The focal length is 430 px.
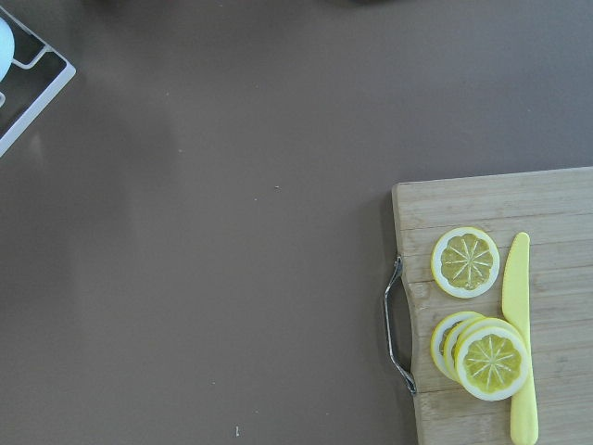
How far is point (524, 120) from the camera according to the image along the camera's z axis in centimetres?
39.6

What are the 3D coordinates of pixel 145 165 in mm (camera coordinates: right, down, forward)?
(-131, -52, 375)

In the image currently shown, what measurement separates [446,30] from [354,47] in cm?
8.9

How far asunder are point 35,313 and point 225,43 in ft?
0.935

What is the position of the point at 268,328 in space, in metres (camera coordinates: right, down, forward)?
(-0.024, 0.088, 0.366)

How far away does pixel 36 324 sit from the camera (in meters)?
0.357

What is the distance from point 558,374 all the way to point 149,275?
35.3 centimetres

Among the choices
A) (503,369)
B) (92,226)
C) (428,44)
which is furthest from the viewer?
(428,44)

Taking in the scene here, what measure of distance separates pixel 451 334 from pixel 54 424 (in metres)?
0.332

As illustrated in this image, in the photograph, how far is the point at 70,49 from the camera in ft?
1.253

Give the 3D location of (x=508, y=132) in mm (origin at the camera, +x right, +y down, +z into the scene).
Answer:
(193, -85, 394)

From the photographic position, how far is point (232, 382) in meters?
0.361

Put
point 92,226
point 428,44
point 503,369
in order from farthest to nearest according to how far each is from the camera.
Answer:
point 428,44 > point 92,226 > point 503,369

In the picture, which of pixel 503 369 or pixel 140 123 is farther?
pixel 140 123

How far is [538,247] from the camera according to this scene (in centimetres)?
36.9

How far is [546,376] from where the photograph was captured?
1.171ft

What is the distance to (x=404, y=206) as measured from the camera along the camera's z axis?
0.365 m

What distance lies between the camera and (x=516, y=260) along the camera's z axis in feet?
1.192

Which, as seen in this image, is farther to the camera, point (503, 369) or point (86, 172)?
point (86, 172)

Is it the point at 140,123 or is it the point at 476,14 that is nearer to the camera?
the point at 140,123

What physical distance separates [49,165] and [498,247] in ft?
1.280

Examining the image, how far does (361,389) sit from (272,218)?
164mm

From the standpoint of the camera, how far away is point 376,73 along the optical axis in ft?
1.291
